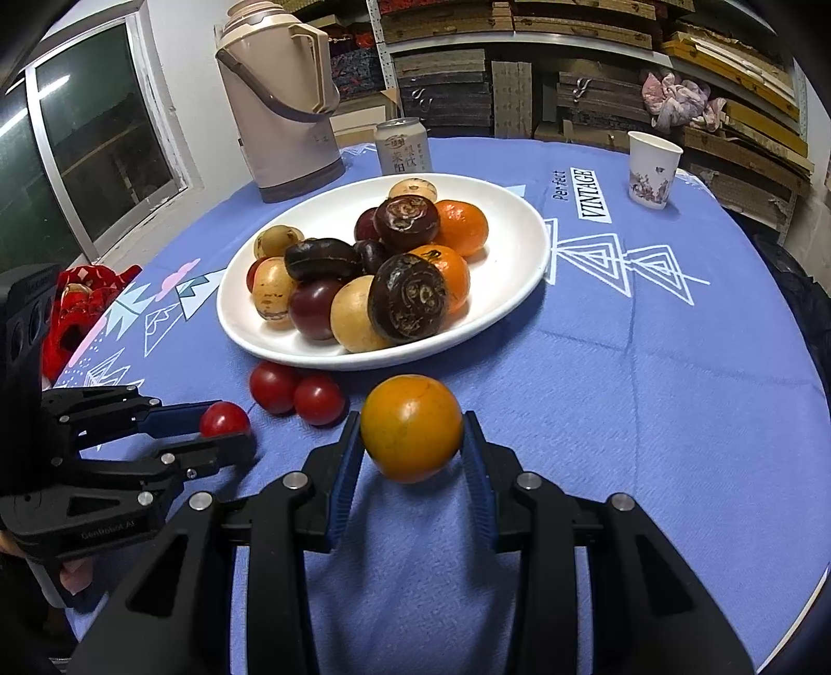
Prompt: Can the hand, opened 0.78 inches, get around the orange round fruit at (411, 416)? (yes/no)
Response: no

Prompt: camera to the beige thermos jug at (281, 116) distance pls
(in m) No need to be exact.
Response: 0.34 meters

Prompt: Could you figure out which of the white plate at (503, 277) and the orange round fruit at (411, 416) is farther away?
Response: the white plate

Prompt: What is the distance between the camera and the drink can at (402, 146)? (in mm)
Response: 322 millimeters

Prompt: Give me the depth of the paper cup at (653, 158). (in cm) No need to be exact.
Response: 23 centimeters

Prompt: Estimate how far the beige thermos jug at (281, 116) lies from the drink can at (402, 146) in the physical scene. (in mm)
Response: 198 millimeters

